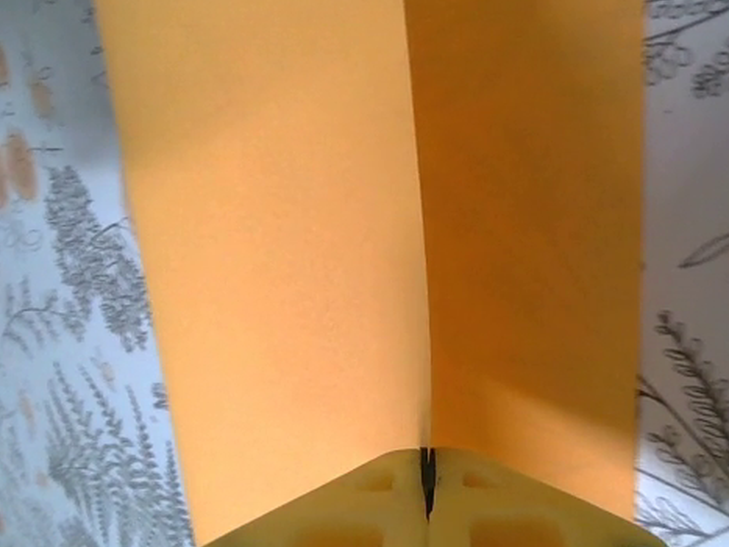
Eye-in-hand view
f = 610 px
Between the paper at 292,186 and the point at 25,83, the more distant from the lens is the point at 25,83.
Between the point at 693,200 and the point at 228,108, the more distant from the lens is the point at 228,108.
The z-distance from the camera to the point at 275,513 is 0.07 meters.
